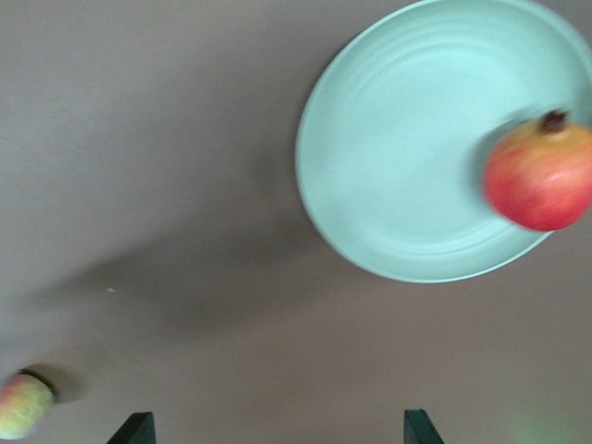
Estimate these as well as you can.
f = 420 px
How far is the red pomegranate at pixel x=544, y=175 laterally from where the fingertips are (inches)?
6.6 inches right

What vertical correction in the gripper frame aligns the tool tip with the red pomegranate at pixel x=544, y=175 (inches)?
4.1 inches up

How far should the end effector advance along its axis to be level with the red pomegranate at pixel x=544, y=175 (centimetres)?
12.2 centimetres

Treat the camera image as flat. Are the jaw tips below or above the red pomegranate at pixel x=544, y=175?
below

